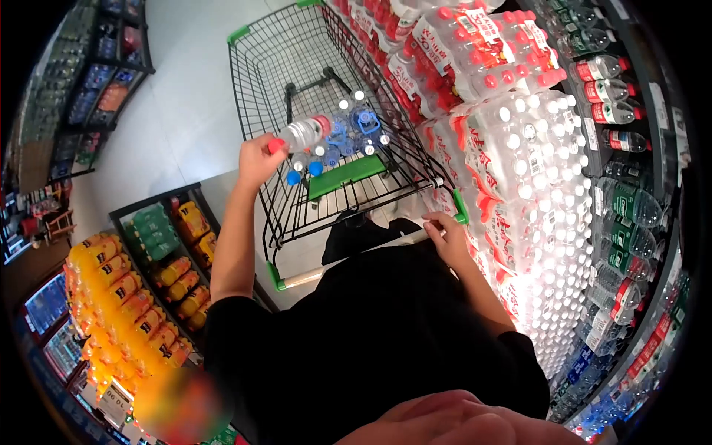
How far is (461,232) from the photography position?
0.400 meters

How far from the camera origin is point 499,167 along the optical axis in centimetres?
44.3

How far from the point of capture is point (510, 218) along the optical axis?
1.587ft

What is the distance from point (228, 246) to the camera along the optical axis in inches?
14.23

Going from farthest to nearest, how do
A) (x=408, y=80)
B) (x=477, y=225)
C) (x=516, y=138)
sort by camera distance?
1. (x=477, y=225)
2. (x=408, y=80)
3. (x=516, y=138)

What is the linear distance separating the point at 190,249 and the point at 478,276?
1509 millimetres

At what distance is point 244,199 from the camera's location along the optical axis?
14.99 inches

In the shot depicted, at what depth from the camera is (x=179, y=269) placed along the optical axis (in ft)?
3.132

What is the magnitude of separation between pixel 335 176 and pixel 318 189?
75mm

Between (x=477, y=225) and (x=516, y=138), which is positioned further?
(x=477, y=225)

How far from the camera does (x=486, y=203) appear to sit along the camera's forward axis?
1.897 feet

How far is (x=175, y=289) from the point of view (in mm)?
891

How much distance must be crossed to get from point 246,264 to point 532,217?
24.72 inches

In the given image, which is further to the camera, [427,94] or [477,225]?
[477,225]

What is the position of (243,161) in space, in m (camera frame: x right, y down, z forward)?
(-0.192, -0.106, 0.378)

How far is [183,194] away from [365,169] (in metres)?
1.306

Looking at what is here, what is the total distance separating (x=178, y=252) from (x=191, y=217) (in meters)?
0.263

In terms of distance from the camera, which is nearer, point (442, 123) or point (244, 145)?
point (244, 145)

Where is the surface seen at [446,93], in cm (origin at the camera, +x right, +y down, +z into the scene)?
(25.4, -32.4, 47.9)

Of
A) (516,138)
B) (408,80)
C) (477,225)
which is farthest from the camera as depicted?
(477,225)

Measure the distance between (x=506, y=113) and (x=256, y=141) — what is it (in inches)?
19.77

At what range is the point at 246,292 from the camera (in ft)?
1.247

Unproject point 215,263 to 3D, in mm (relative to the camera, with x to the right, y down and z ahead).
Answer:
(-248, 83, 368)
